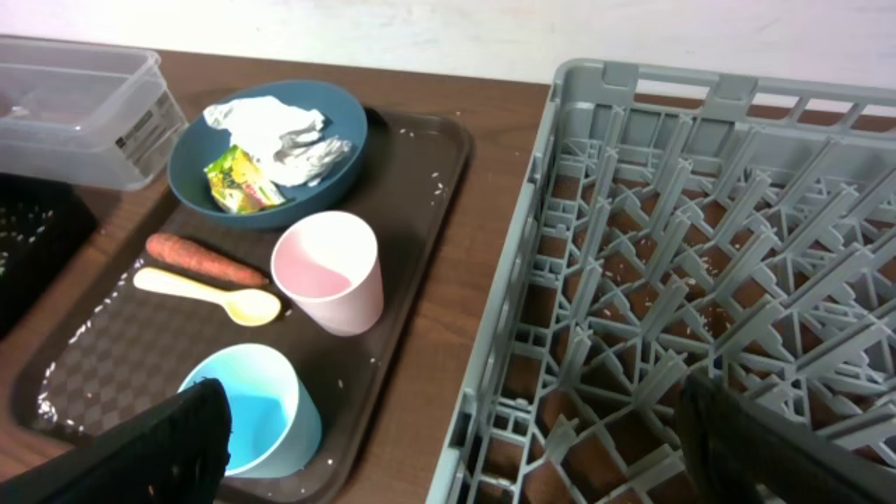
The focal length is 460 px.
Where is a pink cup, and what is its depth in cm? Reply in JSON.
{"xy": [325, 259], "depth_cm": 36.2}
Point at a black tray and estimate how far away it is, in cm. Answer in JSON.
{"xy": [114, 361], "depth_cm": 38.1}
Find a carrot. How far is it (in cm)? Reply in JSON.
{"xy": [172, 249], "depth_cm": 41.3}
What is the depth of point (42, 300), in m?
0.427
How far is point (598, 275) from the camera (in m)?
0.294
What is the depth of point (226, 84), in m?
0.606
